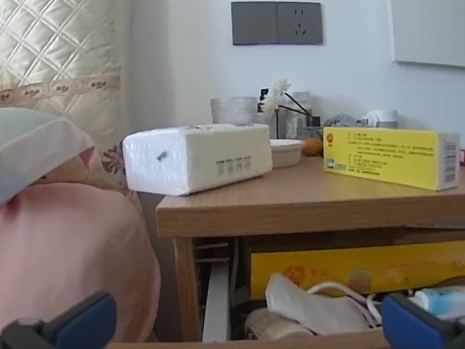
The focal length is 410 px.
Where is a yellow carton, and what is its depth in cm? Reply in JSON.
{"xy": [393, 158], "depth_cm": 38.7}
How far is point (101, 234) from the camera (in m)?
0.436
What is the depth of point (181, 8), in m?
0.711
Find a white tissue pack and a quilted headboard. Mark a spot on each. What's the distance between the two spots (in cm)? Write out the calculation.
White tissue pack: pixel (199, 159), depth ≈ 36.5 cm
Quilted headboard: pixel (36, 15), depth ≈ 55.7 cm
Offset in the image plane ≈ 41.3 cm
Depth offset = 55.7 - 36.5 = 19.2 cm
Distance = sqrt(offset in the image plane^2 + depth offset^2) = sqrt(41.3^2 + 19.2^2) = 45.5 cm
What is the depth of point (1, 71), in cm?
56.3
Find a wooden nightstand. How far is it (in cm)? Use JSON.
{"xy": [346, 209], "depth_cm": 32.9}
